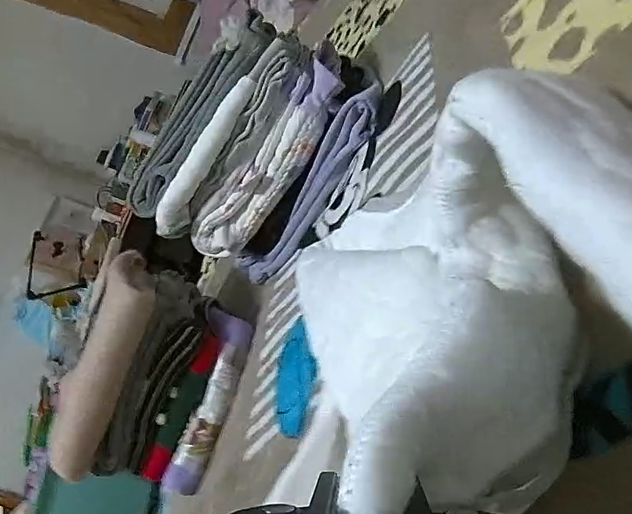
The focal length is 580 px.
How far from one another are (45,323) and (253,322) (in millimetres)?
1431

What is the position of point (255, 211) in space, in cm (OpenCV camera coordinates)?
(-6.7, -5.1, 64.6)

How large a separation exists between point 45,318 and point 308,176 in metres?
1.549

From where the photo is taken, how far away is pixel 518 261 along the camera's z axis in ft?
0.686

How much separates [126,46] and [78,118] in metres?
0.406

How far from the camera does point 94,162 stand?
2352mm

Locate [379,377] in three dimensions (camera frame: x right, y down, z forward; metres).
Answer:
(0.029, 0.055, 0.262)

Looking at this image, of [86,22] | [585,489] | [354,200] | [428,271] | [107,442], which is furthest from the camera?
[86,22]

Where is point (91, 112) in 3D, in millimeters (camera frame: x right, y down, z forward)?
(-893, -595, 2170)

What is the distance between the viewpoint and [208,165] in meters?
0.619

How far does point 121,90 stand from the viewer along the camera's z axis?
2098mm

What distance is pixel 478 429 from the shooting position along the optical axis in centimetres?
15.0

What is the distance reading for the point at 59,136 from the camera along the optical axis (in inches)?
89.08

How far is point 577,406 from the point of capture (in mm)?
215

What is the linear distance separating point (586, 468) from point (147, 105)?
2.047 metres

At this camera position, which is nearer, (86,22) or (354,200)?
(354,200)

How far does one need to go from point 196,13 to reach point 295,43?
4.613ft

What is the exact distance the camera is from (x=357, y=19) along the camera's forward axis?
85.6 centimetres

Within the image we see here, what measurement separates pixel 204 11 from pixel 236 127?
1.299 metres

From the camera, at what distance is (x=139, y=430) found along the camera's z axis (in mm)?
643

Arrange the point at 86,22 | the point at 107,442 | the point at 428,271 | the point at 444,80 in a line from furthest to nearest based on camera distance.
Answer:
the point at 86,22 → the point at 107,442 → the point at 444,80 → the point at 428,271

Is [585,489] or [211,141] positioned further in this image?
[211,141]
